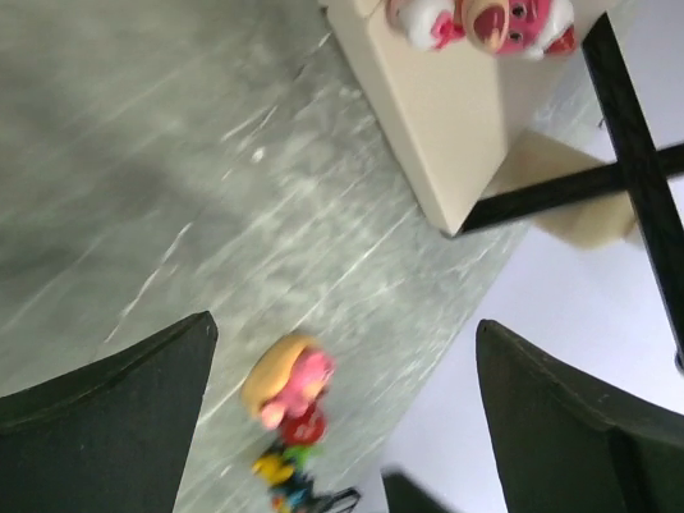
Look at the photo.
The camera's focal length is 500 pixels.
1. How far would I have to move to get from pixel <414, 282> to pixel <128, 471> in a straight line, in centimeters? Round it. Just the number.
39
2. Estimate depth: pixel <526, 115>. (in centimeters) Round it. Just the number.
39
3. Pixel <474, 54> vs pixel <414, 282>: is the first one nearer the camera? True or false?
true
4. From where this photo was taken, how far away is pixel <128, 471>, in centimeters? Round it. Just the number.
10
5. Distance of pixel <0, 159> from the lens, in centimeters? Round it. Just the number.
14
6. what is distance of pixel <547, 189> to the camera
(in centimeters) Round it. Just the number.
40
